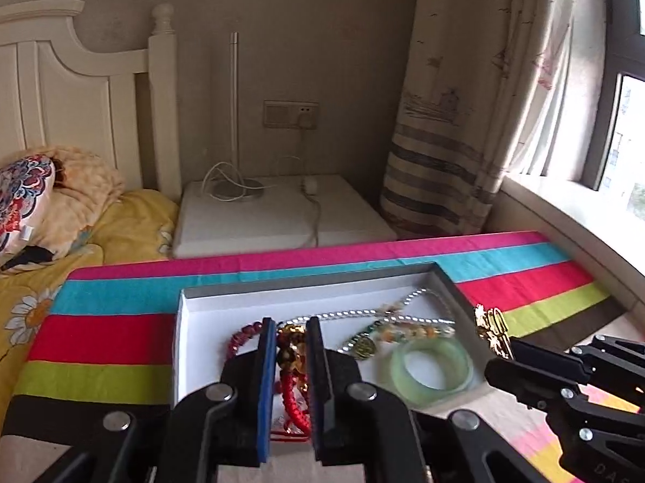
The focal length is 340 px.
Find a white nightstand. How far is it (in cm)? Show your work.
Position in the image: (277, 215)
Endpoints: (178, 221), (370, 205)
Size in pixels = √((370 − 178)² + (221 − 205)²) = 193 px
Real size ≈ 51.4 cm
Distance = focal length × real size / size in pixels = 340 × 51.4 / 193 = 90.5 cm
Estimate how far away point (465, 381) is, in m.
0.243
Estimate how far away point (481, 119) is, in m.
0.677
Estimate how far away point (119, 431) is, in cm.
6.3
